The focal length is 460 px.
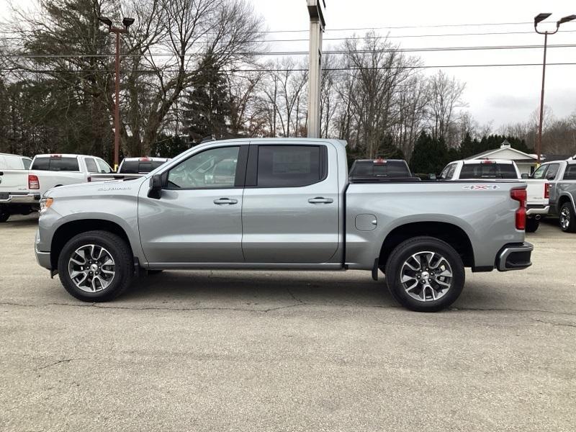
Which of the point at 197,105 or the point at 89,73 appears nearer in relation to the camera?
the point at 89,73

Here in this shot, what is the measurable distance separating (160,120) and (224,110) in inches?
355

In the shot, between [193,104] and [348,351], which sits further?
[193,104]

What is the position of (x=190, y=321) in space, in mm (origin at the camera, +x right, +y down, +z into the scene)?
(-1019, 1102, 4848)

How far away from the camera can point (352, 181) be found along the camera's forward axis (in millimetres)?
5465

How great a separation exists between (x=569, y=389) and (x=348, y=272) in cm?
416

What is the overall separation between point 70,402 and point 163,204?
103 inches

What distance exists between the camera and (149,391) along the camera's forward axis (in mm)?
3277

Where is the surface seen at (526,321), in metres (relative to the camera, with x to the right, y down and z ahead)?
(2.54, 1.12, 4.94)

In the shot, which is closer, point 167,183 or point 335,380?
point 335,380

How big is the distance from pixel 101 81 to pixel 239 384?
31080 mm

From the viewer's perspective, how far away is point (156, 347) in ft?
13.5

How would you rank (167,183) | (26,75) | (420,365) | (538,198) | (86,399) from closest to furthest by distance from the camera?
1. (86,399)
2. (420,365)
3. (167,183)
4. (538,198)
5. (26,75)

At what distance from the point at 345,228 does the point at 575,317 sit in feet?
8.87

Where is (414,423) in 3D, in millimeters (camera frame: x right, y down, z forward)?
(783, 1282, 2875)

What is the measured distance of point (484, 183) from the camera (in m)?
5.04

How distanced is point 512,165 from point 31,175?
13.1 m

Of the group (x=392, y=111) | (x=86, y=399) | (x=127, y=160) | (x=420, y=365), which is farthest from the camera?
(x=392, y=111)

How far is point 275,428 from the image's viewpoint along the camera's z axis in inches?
110

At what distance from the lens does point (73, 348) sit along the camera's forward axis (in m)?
4.06

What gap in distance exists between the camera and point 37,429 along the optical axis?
9.14 feet

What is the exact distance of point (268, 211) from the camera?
17.1 feet

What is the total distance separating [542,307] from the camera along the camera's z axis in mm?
5512
